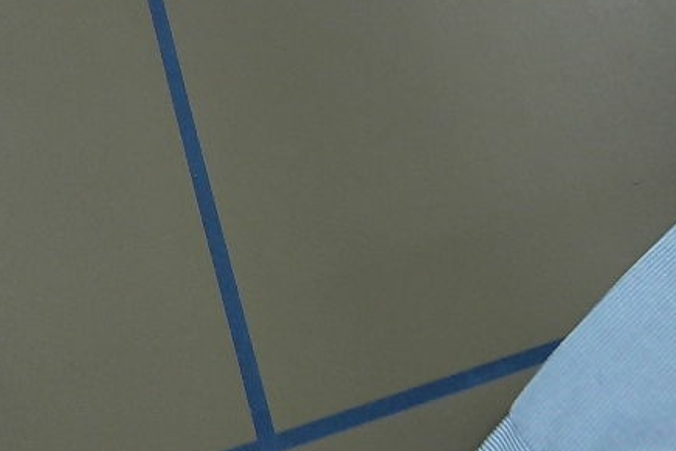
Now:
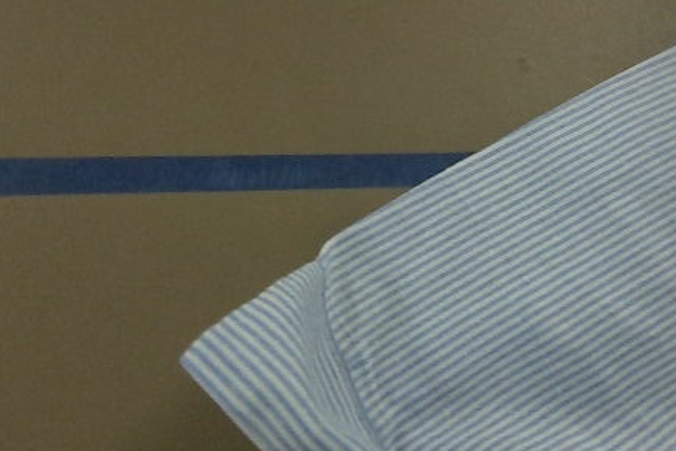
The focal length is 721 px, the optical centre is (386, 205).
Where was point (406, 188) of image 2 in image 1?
[550, 358]
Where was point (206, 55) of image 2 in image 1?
[443, 320]
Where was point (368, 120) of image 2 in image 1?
[523, 330]
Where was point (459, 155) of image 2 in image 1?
[569, 335]
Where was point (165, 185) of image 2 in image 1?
[447, 388]
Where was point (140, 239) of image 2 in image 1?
[446, 416]
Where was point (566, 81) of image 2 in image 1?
[608, 281]
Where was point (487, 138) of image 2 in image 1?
[579, 322]
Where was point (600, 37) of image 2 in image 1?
[618, 252]
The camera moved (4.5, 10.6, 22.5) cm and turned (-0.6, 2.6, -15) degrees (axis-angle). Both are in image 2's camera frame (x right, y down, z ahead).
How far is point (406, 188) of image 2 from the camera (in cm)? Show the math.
Same point in image 1: (550, 358)
Lens distortion: small
Corrected for the turn = (550, 358) rotated by (0.6, -2.6, 15) degrees = (472, 382)
Shift in y = 382 - 188 = 194 px
Pixels from centre = 382 - 205 = 177 px
Depth = (focal length × move down - pixels from centre × move ahead) / shift = (721 × 10.6 - 177 × 22.5) / 194 = (7642.6 - 3982.5) / 194 = 3660.1 / 194 = 18.9 cm
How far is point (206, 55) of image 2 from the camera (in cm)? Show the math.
Same point in image 1: (443, 320)
Lens distortion: small
Corrected for the turn = (443, 320) rotated by (0.6, -2.6, 15) degrees = (380, 319)
Shift in y = 319 - 55 = 264 px
Pixels from centre = 319 - 205 = 114 px
Depth = (focal length × move down - pixels from centre × move ahead) / shift = (721 × 10.6 - 114 × 22.5) / 264 = (7642.6 - 2565) / 264 = 5077.6 / 264 = 19.2 cm
